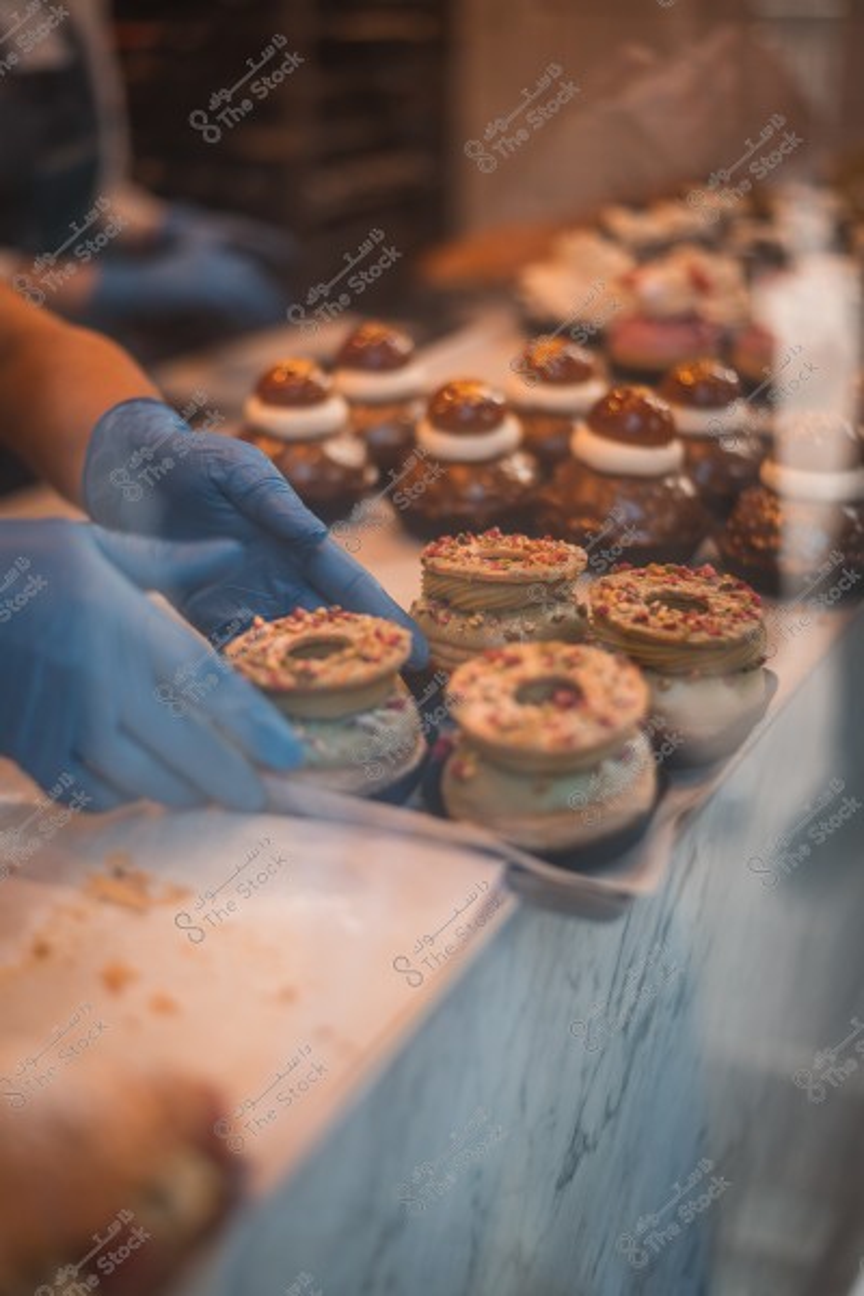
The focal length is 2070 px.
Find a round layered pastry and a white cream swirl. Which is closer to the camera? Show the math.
Round layered pastry: pixel (551, 748), depth ≈ 73.9 cm
White cream swirl: pixel (625, 454), depth ≈ 102.6 cm
Compare the depths: 73.9 < 102.6
Closer: round layered pastry
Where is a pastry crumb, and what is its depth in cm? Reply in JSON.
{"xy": [130, 886], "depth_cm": 70.7}
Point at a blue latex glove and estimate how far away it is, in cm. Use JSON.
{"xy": [223, 508], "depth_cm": 76.1}
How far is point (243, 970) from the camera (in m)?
0.674
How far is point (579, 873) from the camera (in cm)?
74.8
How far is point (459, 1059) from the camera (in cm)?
70.6
